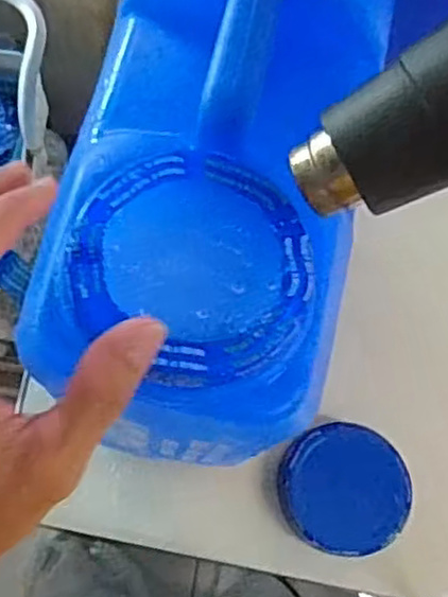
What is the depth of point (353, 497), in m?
0.680
